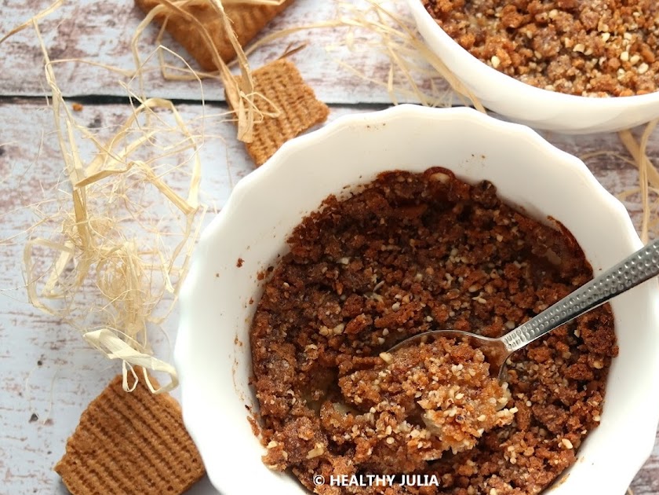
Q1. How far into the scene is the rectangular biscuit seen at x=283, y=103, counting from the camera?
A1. 301 mm

